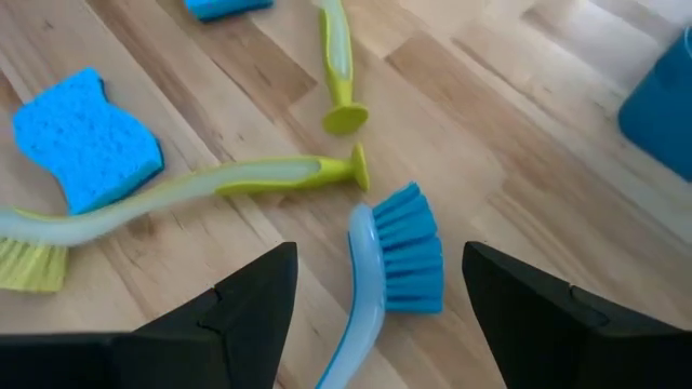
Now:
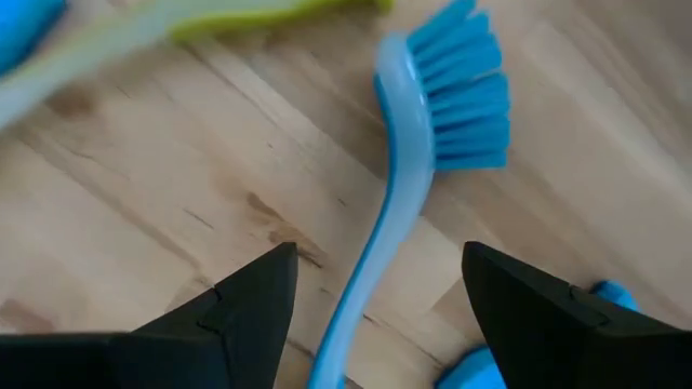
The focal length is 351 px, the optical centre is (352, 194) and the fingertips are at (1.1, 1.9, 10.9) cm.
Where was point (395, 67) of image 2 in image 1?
[360, 227]
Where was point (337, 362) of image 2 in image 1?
out of view
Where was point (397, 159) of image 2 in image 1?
[357, 295]
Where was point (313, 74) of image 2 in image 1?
[310, 227]
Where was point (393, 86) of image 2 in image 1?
[358, 240]
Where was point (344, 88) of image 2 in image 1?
[331, 239]
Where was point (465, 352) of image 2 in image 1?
out of view
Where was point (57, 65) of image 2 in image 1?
[143, 202]
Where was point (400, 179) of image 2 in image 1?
[358, 310]
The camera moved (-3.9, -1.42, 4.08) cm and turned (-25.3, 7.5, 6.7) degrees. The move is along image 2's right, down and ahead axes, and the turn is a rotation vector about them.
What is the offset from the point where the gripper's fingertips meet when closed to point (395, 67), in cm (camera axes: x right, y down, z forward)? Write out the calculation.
Same point in image 1: (360, 227)
Lens distortion: small
Corrected for the turn = (360, 227) rotated by (25.3, -7.5, -6.7) degrees = (307, 68)
Parallax in x = 307 - 395 = -88 px
Pixels from centre = 307 - 352 = -45 px
Depth = (focal length * move right - pixels from centre * move ahead) / parallax = (351 * (-3.9) - (-45) * 4.08) / (-88) = (-1368.9 - (-183.6)) / (-88) = -1185.3 / (-88) = 13.5 cm
Right of the camera = (x - centre x) * depth / focal length = (395 - 352) * 13.5 / 351 = 1.7 cm
Down from the camera = (y - centre y) * depth / focal length = (67 - 194) * 13.5 / 351 = -4.9 cm
From the fingertips = (right, down, depth) - fingertips = (1.7, -4.9, 13.5) - (1.1, 1.9, 10.9) = (0.6, -6.8, 2.6) cm
Between the fingers? no
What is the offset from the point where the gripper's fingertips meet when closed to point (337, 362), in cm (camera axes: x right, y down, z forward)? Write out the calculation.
Same point in image 1: out of view, so can't triangulate
Depth ≈ 15.8 cm
Right of the camera = (x - centre x) * depth / focal length = (337 - 352) * 15.8 / 351 = -0.7 cm
Down from the camera = (y - centre y) * depth / focal length = (362 - 194) * 15.8 / 351 = 7.6 cm
From the fingertips = (right, down, depth) - fingertips = (-0.7, 7.6, 15.8) - (1.1, 1.9, 10.9) = (-1.8, 5.7, 4.9) cm
Between the fingers? no
